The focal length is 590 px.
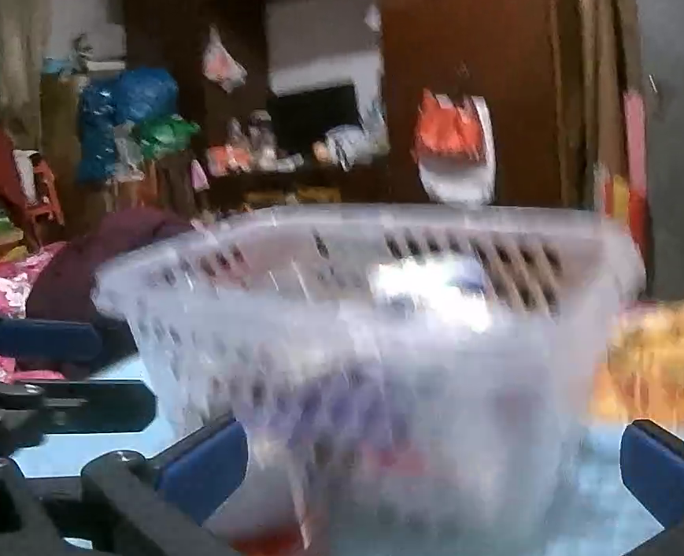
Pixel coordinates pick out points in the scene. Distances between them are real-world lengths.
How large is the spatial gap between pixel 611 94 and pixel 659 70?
0.838 feet

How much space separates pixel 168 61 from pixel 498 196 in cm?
219.4

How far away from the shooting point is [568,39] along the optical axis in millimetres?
2199

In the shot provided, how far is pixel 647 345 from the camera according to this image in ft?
3.084

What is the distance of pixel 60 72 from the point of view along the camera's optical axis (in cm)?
332.5

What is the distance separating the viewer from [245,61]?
3344mm

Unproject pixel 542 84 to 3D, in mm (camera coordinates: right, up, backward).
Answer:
(784, 783, -2166)

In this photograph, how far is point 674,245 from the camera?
228.9cm

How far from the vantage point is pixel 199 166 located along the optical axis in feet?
10.686

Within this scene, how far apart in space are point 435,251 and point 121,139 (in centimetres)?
315.5

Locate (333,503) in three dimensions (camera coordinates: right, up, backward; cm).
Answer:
(-0.7, -11.6, -28.8)

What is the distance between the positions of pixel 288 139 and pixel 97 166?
3.851 ft

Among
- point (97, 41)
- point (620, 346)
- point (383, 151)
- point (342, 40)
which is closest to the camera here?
point (620, 346)

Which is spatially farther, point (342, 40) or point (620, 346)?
point (342, 40)

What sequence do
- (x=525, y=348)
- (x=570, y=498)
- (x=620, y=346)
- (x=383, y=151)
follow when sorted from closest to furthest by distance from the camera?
(x=525, y=348) → (x=570, y=498) → (x=620, y=346) → (x=383, y=151)

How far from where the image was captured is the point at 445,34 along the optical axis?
91.90 inches

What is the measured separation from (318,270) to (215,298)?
0.197 metres

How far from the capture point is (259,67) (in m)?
3.444

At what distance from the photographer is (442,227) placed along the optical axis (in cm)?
39.3

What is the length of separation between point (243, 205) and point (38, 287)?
1978 mm

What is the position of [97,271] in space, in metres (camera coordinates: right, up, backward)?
(-0.547, 0.016, -1.230)

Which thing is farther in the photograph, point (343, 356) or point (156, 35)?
point (156, 35)

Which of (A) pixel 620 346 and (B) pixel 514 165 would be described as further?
(B) pixel 514 165
